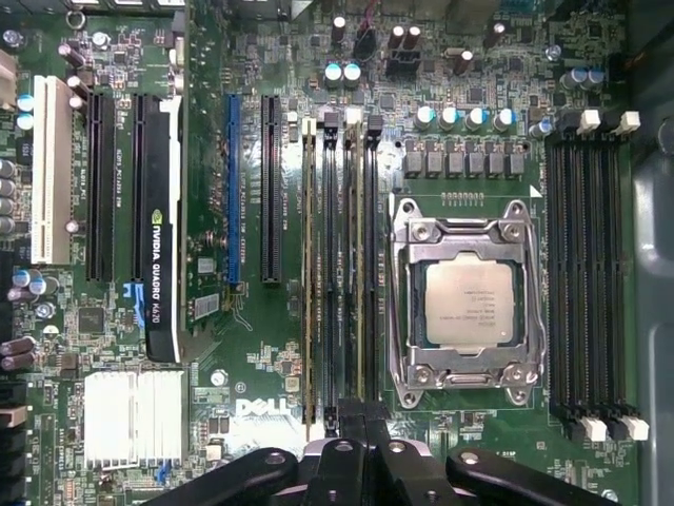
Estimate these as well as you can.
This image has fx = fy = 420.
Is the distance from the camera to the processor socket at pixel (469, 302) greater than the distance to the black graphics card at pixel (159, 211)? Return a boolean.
True
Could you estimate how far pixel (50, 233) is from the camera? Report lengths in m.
0.186 m or so.
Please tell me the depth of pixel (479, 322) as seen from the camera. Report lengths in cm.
Around 20.2 cm.
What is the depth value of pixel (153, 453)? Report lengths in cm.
I'd say 19.2 cm.
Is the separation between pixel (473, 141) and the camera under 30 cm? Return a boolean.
True
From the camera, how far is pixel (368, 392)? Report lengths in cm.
Approximately 20.3 cm.
